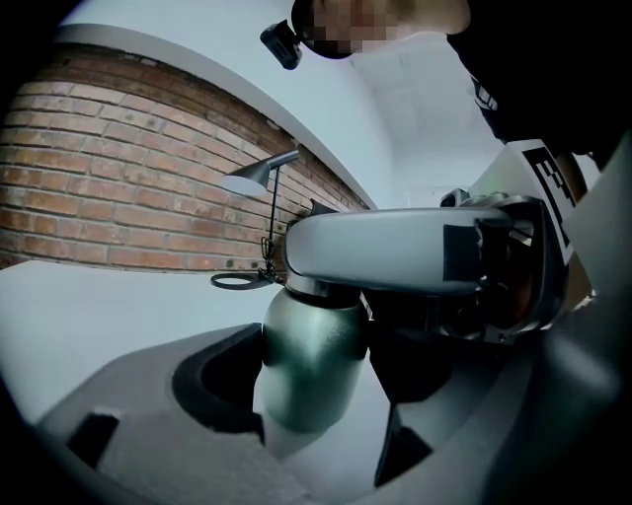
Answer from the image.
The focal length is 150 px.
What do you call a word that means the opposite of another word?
It is called an antonym.

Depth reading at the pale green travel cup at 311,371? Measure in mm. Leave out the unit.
78

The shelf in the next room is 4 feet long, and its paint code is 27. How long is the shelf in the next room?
4 feet

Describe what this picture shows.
A wide-angle view over a gripper shows a rounded green container on a white surface, with a lamp, a wall and part of a person behind it.

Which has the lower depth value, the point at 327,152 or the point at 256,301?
point at 256,301

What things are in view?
Green container, lamp, brick wall, person, gripper

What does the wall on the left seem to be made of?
It seems to be made of bricks.

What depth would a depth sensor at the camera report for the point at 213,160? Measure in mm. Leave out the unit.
408

